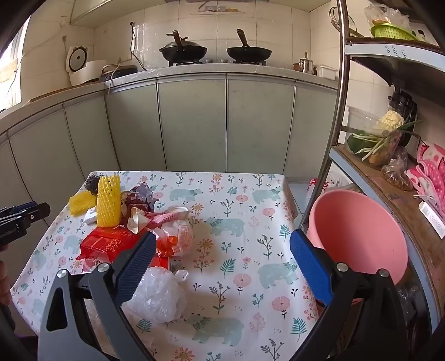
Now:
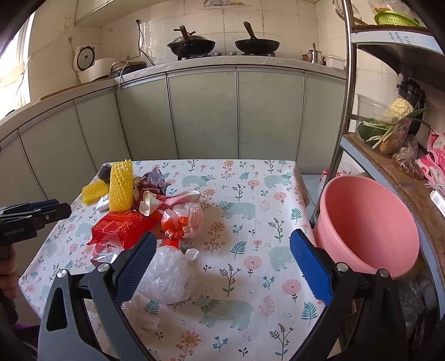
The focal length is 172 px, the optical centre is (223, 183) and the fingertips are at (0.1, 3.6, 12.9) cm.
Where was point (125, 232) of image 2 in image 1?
[114, 251]
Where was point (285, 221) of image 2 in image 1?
[274, 238]
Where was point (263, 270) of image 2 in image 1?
[252, 287]
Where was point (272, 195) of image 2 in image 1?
[261, 211]
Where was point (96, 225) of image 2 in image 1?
[85, 241]
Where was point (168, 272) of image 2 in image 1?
[159, 294]
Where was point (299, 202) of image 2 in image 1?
[288, 218]
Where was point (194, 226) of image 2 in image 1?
[183, 245]
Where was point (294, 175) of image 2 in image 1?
[283, 190]
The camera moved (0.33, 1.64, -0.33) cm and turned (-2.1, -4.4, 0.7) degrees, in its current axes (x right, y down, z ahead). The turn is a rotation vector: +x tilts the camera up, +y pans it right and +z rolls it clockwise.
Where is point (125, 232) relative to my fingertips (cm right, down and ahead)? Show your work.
In image 1: (114, 251)
Lens distortion: too large to triangulate
Depth ≈ 17.9 cm
Right of the camera ≈ -11.9 cm
Down from the camera ≈ 6.0 cm
From the fingertips = (right, down, depth) - fingertips = (-11.9, 6.0, 17.9) - (0.1, 3.6, 12.9) = (-12.0, 2.4, 5.0) cm
Would the fingertips close on that exact spot? no
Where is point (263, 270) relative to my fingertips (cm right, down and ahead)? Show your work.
In image 1: (252, 287)
Lens distortion: too large to triangulate
Depth ≈ 19.0 cm
Right of the camera ≈ 5.0 cm
Down from the camera ≈ 10.9 cm
From the fingertips = (right, down, depth) - fingertips = (5.0, 10.9, 19.0) - (0.1, 3.6, 12.9) = (4.9, 7.3, 6.1) cm
Would the fingertips close on that exact spot? no
